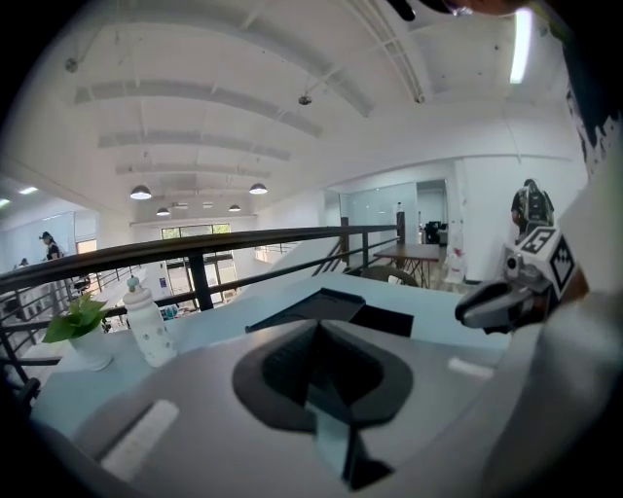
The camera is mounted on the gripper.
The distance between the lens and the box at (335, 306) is 34.9cm.
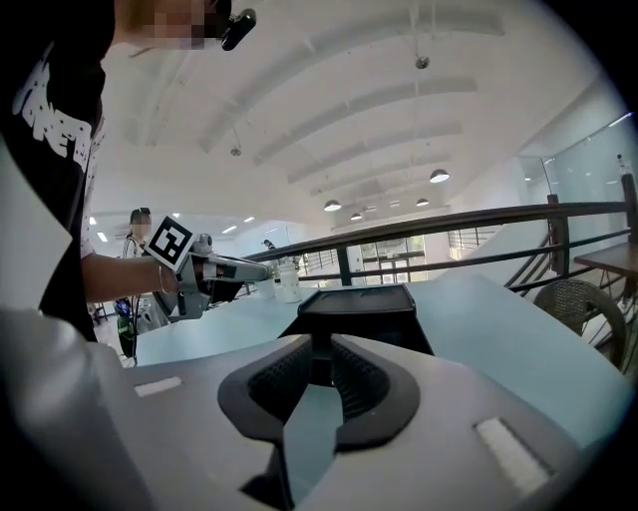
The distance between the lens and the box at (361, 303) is 32.5cm.
